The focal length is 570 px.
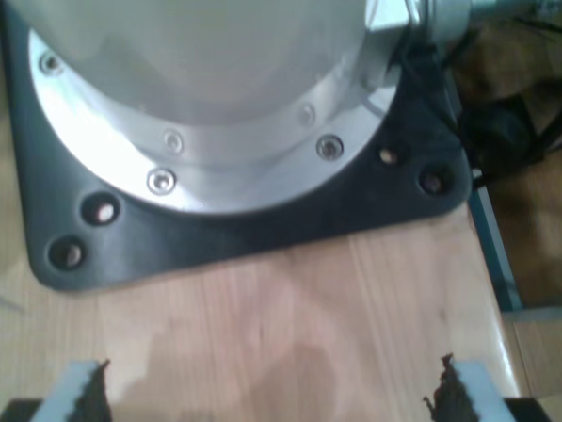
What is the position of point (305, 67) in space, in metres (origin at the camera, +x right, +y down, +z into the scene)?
(0.004, -0.026, 0.105)

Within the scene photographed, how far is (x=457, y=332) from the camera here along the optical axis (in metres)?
0.193

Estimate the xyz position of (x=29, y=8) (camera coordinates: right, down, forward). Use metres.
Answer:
(-0.036, -0.029, 0.083)

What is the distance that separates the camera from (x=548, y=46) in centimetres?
101.5

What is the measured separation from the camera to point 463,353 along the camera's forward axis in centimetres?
19.2

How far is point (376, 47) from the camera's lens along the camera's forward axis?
12.6 cm

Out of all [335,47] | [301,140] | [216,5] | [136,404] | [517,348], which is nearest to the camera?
[216,5]

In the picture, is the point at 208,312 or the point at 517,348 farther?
the point at 517,348

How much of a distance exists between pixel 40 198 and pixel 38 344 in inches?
1.88

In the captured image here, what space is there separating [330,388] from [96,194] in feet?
0.322

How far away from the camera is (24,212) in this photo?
0.191 m

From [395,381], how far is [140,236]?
0.097 meters

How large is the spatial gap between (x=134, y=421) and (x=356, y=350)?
76 millimetres

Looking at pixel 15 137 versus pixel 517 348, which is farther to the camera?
pixel 517 348

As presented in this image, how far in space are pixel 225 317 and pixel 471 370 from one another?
0.308 feet

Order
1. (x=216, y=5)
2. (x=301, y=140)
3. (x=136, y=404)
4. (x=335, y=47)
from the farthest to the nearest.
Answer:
(x=136, y=404)
(x=301, y=140)
(x=335, y=47)
(x=216, y=5)

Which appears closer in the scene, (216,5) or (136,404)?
(216,5)

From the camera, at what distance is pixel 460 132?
0.647 ft

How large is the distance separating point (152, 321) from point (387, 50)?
114 millimetres

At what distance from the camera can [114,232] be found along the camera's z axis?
0.191m

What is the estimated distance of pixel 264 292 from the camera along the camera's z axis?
7.64 inches

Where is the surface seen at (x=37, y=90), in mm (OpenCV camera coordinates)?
(-78, -38, 186)

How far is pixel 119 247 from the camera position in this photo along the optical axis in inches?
7.50
